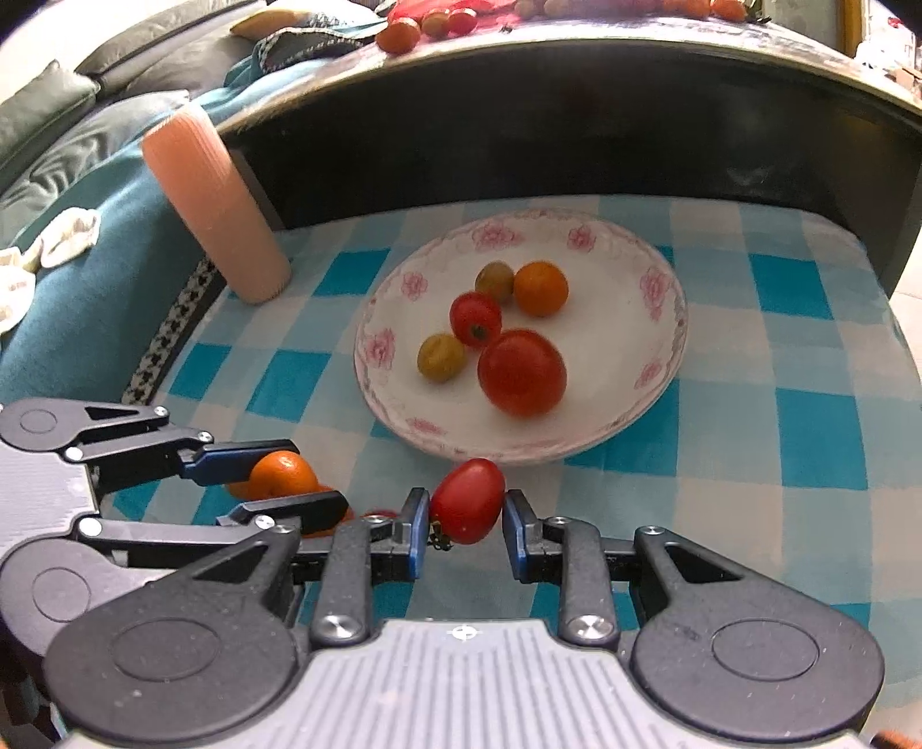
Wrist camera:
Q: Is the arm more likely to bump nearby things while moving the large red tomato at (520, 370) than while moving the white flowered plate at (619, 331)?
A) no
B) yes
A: A
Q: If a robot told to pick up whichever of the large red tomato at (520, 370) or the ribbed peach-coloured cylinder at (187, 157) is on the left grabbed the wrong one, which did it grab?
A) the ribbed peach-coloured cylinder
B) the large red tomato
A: B
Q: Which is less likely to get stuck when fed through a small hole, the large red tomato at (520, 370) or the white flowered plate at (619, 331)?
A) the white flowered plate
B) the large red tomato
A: B
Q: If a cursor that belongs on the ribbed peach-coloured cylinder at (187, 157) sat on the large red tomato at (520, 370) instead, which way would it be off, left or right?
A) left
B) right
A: B
